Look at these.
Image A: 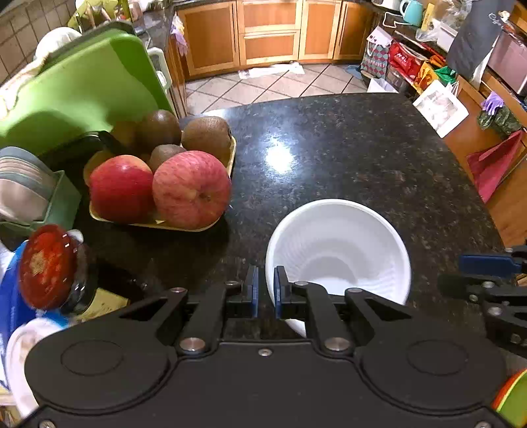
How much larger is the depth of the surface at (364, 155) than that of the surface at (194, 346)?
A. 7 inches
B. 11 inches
B.
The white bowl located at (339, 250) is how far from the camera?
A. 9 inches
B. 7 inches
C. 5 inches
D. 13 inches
A.
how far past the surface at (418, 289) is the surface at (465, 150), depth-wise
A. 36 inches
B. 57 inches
A.
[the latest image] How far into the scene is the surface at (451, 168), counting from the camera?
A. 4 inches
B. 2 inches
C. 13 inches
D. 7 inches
C.
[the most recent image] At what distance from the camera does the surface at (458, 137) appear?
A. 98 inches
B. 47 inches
B.
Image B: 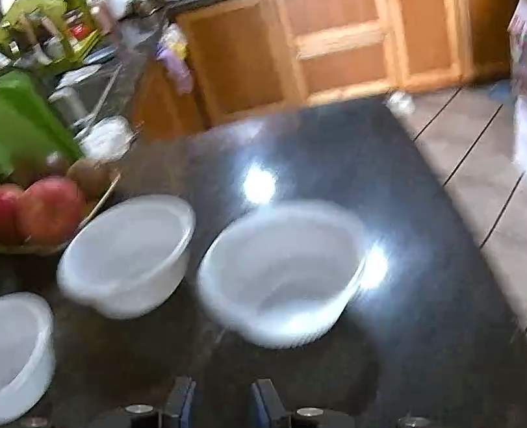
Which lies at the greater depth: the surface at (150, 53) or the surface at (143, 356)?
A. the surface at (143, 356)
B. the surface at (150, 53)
B.
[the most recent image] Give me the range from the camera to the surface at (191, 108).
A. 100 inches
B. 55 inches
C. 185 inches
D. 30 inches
A.
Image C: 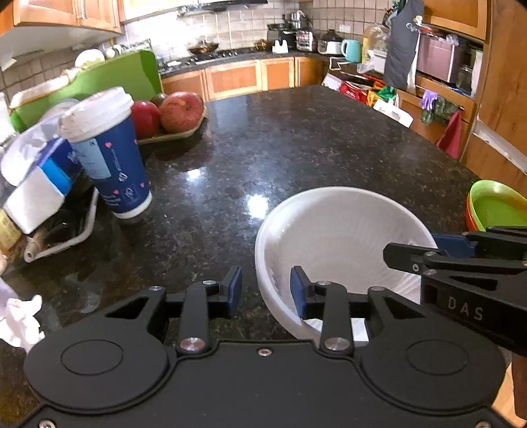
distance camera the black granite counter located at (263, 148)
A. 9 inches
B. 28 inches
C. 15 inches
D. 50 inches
C.
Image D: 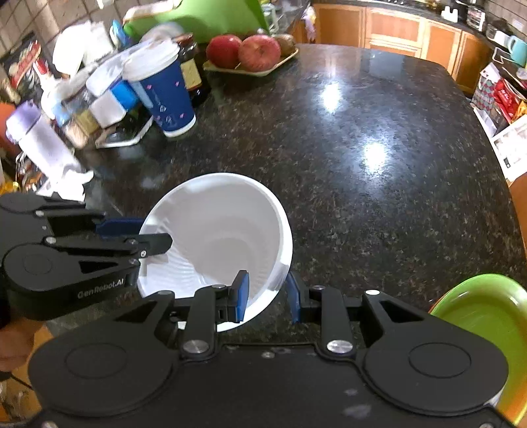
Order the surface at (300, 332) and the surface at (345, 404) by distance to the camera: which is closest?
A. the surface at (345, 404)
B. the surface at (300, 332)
A.
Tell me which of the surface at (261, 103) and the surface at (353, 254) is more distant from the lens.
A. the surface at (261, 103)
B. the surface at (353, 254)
A.
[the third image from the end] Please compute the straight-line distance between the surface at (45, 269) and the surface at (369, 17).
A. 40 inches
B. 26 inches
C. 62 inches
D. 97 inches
D.
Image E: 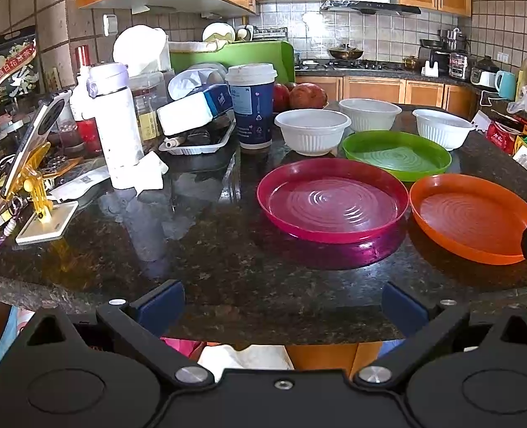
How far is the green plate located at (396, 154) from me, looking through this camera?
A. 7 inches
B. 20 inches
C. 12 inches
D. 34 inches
B.
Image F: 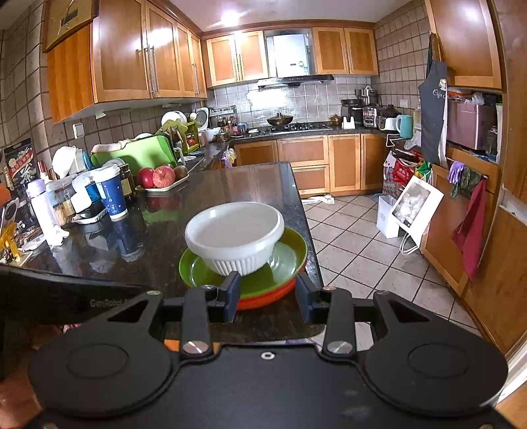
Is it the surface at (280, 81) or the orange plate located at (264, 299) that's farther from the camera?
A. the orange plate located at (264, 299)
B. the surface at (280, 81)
B.
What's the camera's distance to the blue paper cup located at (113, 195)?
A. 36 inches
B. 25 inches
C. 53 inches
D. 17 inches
B.
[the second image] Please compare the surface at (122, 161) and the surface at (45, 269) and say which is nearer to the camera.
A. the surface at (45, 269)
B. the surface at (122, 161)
A.
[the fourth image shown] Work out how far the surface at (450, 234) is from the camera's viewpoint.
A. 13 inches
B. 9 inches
B.
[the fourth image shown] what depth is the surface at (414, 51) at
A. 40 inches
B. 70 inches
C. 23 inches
B.
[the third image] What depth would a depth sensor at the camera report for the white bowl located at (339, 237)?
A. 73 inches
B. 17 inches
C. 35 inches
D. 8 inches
D.
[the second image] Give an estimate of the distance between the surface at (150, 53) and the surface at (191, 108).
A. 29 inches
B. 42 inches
A.
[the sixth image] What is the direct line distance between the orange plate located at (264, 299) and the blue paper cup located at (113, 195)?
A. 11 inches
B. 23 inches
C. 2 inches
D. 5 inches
B.
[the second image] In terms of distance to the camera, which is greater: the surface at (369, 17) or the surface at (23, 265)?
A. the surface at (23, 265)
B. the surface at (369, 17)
B.
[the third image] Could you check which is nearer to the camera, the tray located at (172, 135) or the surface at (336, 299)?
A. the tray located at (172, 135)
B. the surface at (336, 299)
B.
